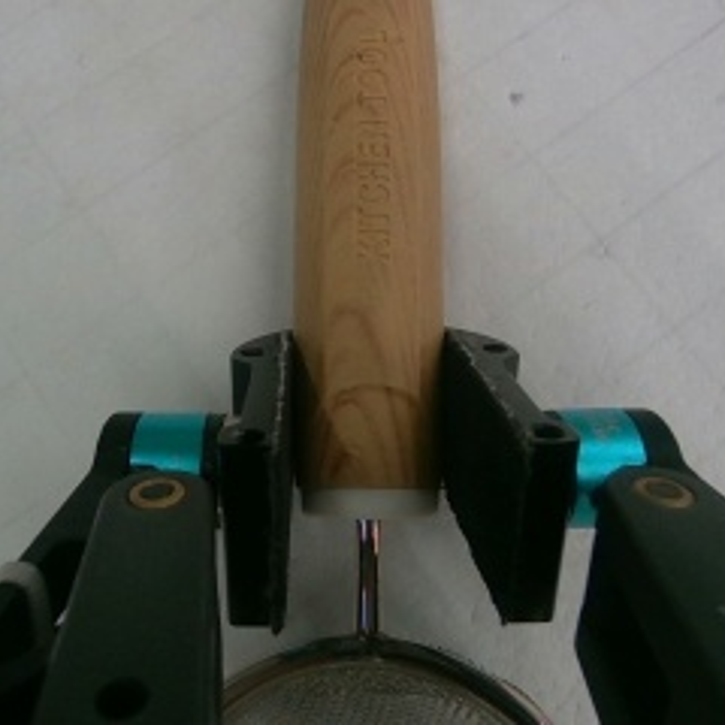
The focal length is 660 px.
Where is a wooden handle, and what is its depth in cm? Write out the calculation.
Pixel: (367, 243)
Endpoints: (297, 258), (439, 258)
Apparent span = 439 - 297 = 142 px
Actual span ≈ 2.0 cm
Distance = focal length * actual span / apparent span = 660 * 2.0 / 142 = 9.3 cm
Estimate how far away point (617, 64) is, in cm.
12.3
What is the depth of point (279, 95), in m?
0.123
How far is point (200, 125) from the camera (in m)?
0.123
